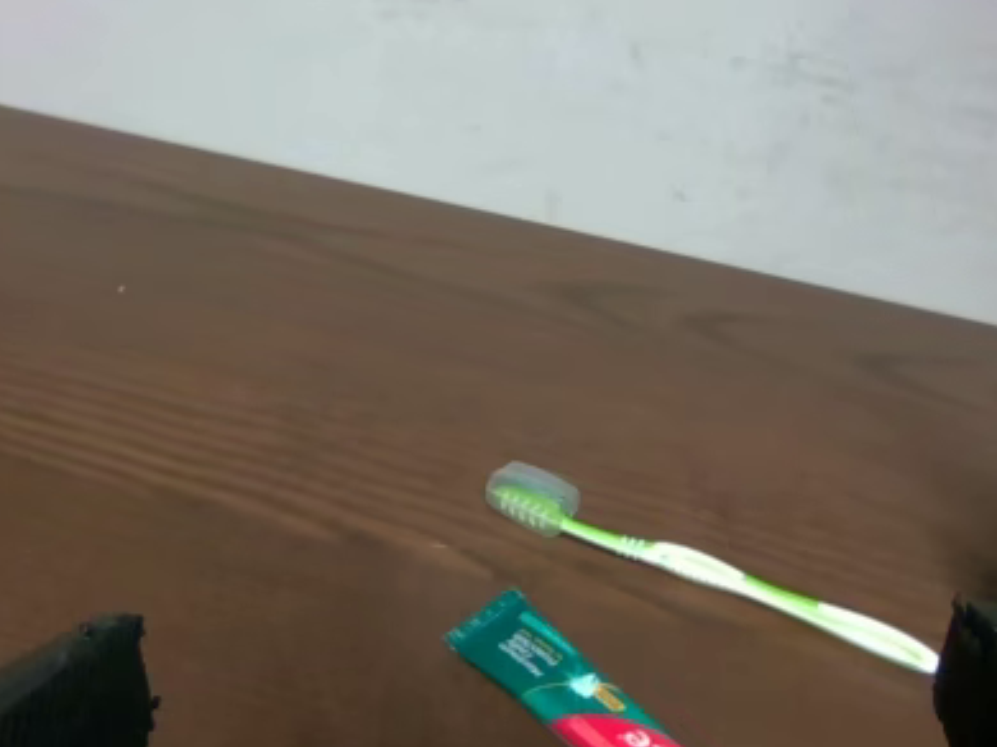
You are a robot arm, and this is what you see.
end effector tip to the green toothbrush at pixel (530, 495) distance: 26.0 cm
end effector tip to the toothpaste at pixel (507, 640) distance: 20.6 cm
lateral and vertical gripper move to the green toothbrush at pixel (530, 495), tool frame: 0.2 cm right and 13.7 cm down
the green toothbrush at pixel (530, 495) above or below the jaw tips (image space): above
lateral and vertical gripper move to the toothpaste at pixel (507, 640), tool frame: 0.6 cm left and 14.5 cm down
